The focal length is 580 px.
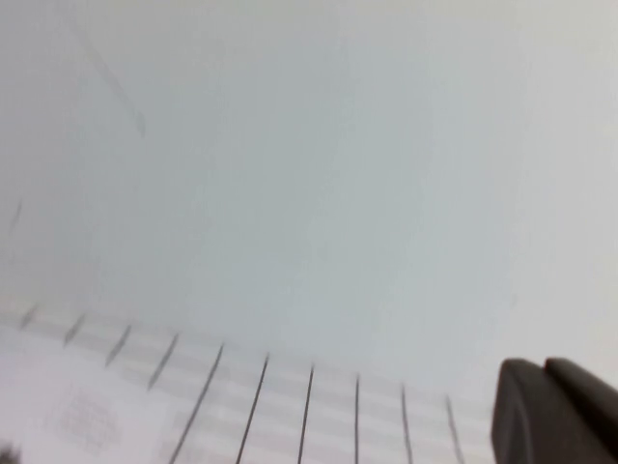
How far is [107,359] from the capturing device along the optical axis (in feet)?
1.55

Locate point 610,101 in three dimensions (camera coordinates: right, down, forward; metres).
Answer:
(0.269, -0.127, 0.524)

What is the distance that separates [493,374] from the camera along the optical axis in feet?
2.05

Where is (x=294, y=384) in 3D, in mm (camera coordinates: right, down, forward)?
(-12, 127, 534)

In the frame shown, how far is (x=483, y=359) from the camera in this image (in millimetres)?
634

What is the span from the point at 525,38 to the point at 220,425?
0.41m

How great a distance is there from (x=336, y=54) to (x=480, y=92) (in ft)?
0.44

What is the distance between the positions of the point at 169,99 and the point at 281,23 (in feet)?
0.41

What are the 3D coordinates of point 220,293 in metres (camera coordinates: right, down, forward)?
(-0.093, 0.052, 0.626)

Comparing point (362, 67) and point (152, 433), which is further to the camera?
point (362, 67)

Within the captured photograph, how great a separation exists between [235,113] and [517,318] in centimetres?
35.7

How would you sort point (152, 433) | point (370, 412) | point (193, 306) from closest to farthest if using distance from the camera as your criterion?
point (152, 433) → point (370, 412) → point (193, 306)

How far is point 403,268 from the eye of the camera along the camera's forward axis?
60.4 cm

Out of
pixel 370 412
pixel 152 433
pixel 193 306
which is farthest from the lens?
pixel 193 306

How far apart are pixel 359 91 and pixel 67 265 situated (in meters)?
0.35

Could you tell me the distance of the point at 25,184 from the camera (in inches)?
23.24

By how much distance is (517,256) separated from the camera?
0.59 meters

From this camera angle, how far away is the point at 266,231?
60.0 centimetres

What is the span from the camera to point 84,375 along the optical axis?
44.4 cm

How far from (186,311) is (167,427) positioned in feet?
0.56

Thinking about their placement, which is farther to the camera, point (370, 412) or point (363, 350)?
point (363, 350)

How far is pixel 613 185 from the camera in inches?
21.90
